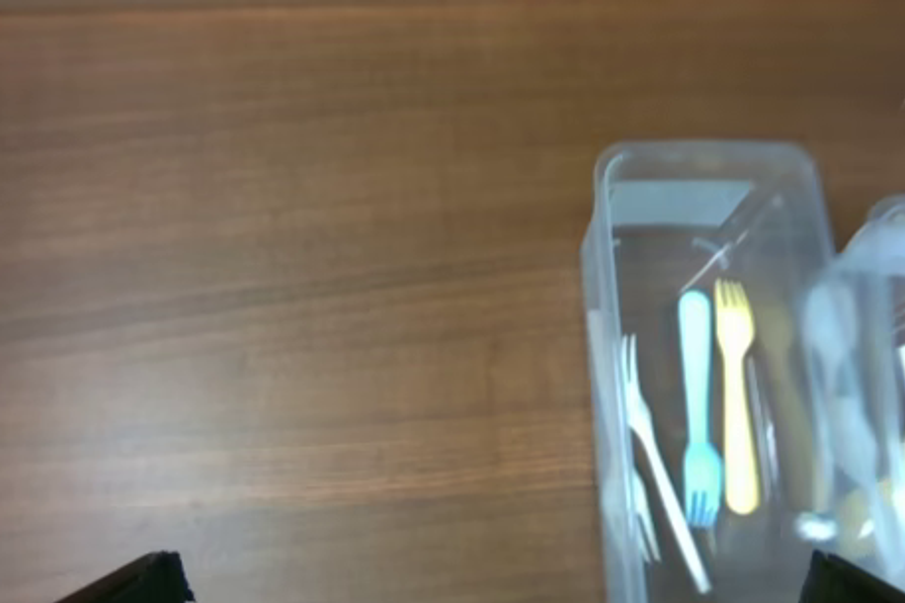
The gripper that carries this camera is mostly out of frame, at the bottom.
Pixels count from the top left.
Horizontally, the light blue utensil handle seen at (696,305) is offset from the gripper to the right.
Ignoring sideways offset, the light blue utensil handle is ahead of the fingertips along the approach axis by 35.1 centimetres.
